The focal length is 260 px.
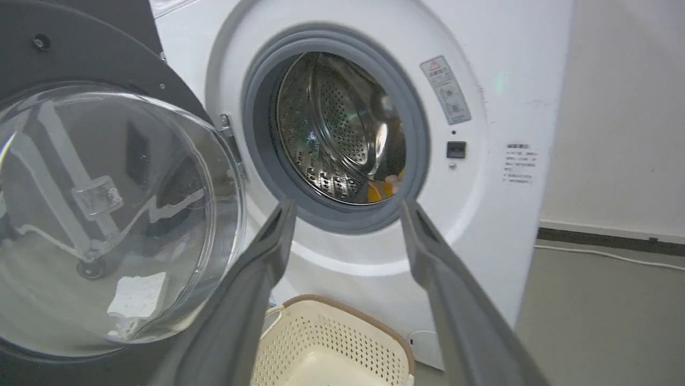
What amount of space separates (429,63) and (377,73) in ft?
0.206

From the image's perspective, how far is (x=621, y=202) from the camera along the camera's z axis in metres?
0.670

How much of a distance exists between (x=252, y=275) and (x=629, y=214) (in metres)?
1.005

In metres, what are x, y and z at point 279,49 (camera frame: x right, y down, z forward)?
(-0.091, -0.211, 0.382)

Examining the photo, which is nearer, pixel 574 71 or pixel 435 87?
pixel 435 87

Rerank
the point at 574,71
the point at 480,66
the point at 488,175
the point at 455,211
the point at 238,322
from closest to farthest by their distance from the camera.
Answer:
the point at 238,322, the point at 480,66, the point at 488,175, the point at 455,211, the point at 574,71

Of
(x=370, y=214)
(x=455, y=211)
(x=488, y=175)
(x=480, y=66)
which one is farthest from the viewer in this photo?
(x=370, y=214)

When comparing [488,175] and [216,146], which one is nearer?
[488,175]

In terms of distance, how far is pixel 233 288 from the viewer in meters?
0.069

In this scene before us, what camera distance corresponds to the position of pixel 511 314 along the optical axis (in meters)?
0.371

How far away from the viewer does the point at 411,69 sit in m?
0.309

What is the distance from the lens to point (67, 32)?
0.319 metres

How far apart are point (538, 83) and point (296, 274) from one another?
53.7 cm

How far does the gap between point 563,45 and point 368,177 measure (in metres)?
0.634

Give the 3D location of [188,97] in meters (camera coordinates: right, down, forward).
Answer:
(-0.264, -0.163, 0.446)

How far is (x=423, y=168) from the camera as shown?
14.01 inches

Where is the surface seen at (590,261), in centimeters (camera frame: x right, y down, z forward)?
(70.1, 19.4, 70.7)

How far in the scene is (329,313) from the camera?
56.4 cm

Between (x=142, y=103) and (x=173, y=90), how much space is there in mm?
53

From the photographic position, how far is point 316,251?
54.2 cm

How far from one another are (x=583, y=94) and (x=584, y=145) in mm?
131

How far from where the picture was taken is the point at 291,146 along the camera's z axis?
23.72 inches

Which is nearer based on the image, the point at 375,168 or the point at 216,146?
the point at 216,146
